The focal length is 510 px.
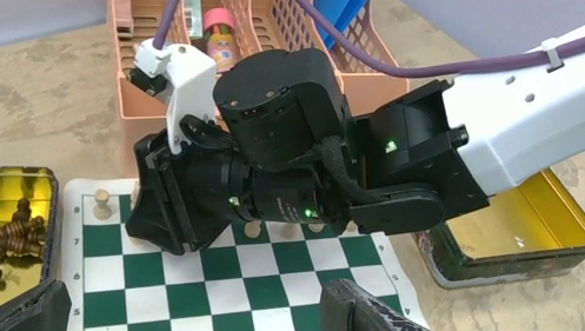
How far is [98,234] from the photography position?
0.467 metres

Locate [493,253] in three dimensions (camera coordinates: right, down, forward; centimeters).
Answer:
(21.4, 9.6, 56.8)

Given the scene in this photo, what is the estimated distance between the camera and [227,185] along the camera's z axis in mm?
357

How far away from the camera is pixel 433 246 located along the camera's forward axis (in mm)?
527

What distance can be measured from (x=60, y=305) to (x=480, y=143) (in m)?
0.238

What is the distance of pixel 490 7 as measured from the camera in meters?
0.871

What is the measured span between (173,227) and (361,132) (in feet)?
0.534

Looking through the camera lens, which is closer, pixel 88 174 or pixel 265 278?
pixel 265 278

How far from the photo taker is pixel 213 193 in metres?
0.364

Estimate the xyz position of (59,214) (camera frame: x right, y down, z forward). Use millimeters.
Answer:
(-216, 45, 443)

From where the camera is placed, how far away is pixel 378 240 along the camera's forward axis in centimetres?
54.7

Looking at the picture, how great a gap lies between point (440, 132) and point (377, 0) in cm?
66.3

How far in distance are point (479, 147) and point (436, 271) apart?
26.4 centimetres

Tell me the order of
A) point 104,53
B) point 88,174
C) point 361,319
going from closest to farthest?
1. point 361,319
2. point 88,174
3. point 104,53

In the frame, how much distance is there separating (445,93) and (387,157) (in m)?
0.051

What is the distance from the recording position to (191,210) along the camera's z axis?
1.241ft

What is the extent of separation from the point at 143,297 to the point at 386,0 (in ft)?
2.296

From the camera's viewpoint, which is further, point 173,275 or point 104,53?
point 104,53

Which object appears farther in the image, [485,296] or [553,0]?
[553,0]

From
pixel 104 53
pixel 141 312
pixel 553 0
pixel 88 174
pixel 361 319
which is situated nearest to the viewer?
pixel 361 319

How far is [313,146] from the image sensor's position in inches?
12.40

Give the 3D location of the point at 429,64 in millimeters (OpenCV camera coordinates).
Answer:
(203, -151, 811)

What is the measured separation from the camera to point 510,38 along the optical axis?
2.830 ft
